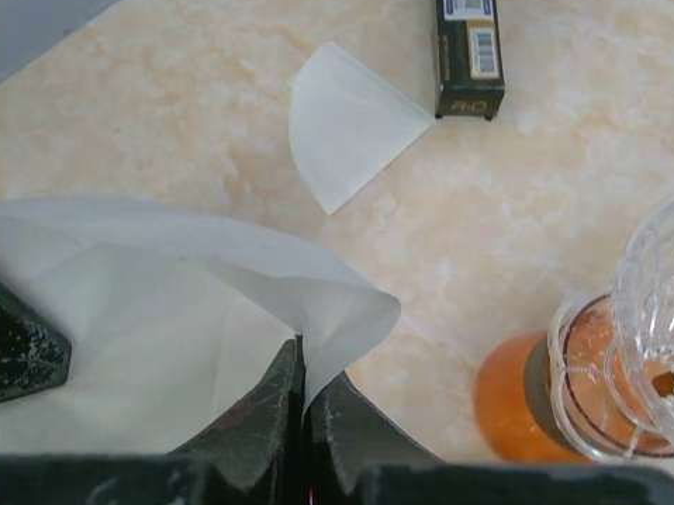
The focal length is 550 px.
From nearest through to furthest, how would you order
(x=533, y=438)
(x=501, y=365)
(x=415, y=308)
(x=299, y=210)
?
(x=533, y=438) → (x=501, y=365) → (x=415, y=308) → (x=299, y=210)

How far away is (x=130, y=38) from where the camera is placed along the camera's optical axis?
0.466 meters

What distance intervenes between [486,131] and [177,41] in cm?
26.4

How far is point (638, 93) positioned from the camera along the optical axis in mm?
444

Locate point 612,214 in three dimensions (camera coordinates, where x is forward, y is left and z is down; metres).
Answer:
(0.404, -0.200, -0.027)

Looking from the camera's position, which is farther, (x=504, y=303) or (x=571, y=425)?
(x=504, y=303)

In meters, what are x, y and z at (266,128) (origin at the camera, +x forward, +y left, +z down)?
(0.431, 0.055, -0.096)

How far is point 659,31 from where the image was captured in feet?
1.533

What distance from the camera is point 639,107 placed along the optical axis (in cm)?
43.9

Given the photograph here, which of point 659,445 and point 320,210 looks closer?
point 659,445

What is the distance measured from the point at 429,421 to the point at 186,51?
1.145 ft

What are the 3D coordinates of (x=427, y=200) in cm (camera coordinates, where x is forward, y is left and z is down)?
(40.8, -6.6, -3.8)

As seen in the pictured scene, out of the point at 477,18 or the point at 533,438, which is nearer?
the point at 533,438

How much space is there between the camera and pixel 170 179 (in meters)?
0.415

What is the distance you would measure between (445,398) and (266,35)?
1.063 ft

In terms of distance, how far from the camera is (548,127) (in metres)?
0.432

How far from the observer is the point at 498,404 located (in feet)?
1.037

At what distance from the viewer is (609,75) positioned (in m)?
0.450

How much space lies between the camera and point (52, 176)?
1.366ft

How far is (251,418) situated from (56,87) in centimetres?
44.8

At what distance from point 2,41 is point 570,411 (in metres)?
0.534

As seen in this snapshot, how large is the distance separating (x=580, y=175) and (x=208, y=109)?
0.289 m

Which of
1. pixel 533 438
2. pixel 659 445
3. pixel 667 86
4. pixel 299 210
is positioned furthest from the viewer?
pixel 667 86
